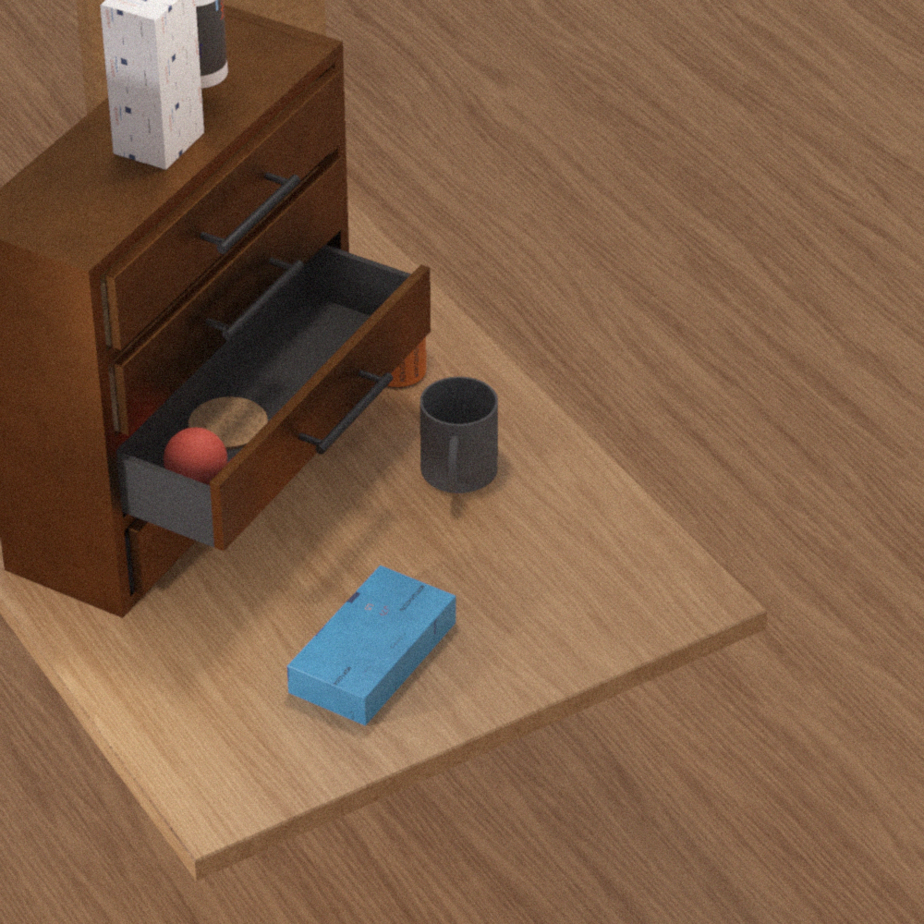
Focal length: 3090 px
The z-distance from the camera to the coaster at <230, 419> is 3.34 meters.
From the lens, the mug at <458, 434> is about 3.40 meters away.
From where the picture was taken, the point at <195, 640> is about 3.27 meters away.
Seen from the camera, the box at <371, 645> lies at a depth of 3.21 meters.
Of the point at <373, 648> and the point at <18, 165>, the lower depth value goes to the point at <373, 648>.
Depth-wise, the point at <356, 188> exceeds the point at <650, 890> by 1.17 meters.
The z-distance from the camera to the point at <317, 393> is 3.26 meters.
